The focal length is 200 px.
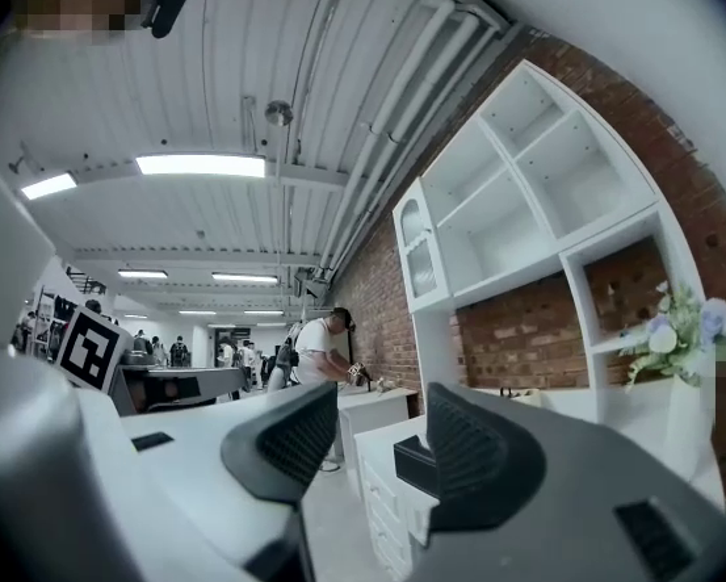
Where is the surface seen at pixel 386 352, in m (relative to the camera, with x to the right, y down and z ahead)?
(0.222, 0.593, 1.834)

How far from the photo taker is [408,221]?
969mm

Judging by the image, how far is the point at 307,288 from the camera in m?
3.726

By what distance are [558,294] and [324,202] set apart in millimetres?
2378

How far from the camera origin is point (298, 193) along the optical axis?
2.091m

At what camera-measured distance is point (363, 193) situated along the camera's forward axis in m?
1.744

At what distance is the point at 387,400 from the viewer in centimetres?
127.3

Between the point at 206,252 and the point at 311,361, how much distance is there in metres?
2.926

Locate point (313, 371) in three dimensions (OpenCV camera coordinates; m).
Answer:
(-0.403, 0.640, 1.507)

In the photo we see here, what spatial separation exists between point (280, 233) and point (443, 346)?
2.648 meters

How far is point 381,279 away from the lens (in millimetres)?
1991

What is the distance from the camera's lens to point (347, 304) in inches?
122.79

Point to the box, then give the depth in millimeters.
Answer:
(415,464), 350 millimeters

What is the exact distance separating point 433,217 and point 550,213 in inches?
18.65

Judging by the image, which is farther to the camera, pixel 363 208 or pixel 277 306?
pixel 277 306

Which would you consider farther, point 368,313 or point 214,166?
point 368,313

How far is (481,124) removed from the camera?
52.7 centimetres

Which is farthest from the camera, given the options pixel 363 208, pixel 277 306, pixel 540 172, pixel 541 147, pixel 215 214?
pixel 277 306
